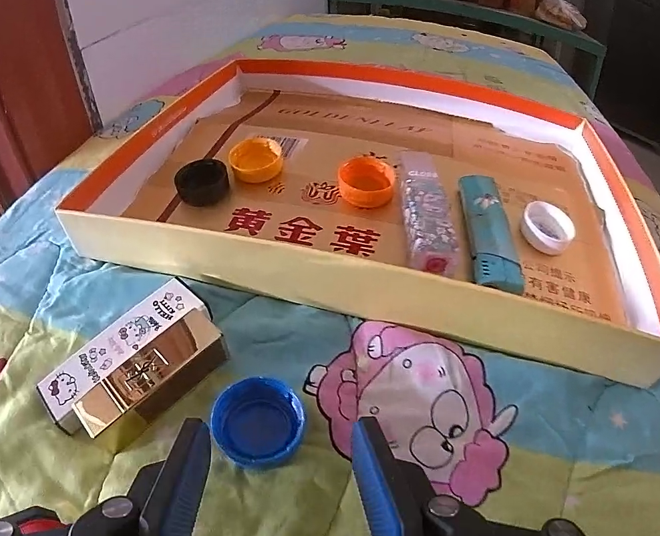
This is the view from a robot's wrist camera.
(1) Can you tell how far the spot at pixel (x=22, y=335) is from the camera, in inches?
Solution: approx. 6.1 inches
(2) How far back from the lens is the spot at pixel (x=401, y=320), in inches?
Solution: approx. 6.3 inches
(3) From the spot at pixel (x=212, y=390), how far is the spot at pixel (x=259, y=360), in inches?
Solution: approx. 0.8 inches
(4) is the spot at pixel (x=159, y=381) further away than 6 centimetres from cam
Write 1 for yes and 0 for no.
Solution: 1
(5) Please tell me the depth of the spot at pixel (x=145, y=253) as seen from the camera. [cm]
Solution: approx. 17.3 centimetres
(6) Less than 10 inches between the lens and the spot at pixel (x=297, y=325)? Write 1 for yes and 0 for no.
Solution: 1
